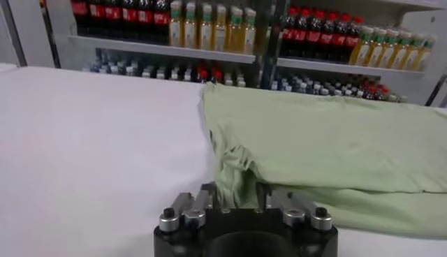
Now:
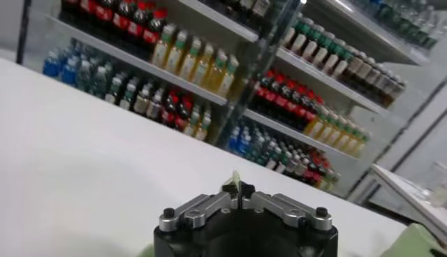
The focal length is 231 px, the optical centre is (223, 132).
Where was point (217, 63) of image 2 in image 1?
[234, 21]
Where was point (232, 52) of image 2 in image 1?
[245, 5]
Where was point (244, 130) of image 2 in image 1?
[283, 82]
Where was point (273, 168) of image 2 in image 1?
hidden
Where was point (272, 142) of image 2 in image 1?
[316, 85]
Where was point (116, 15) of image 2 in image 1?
[124, 9]
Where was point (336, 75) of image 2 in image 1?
out of view
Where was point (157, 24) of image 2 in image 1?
[164, 4]
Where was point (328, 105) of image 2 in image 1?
[370, 24]
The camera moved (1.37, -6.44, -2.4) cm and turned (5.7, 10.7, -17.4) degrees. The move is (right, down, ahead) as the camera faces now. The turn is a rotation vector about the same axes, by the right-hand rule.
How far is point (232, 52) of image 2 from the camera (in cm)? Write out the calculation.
In image 1: (245, 5)
Lens distortion: small
Without the rotation = (245, 5) rotated by (-5.7, -10.7, 17.4) degrees = (234, 40)
Disparity in y = 40 - 52 = -12 px
Pixels from centre = 40 - 132 = -92 px
Depth = (focal length · move down - pixels from centre · move ahead) / disparity = (231 · (-6.44) - (-92) · (-2.4)) / (-12) = (-1487.64 - 220.8) / (-12) = -1708.44 / (-12) = 142.4 cm
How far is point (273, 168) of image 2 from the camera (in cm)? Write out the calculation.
In image 1: hidden, so can't triangulate
Depth by eye ≈ 147.7 cm
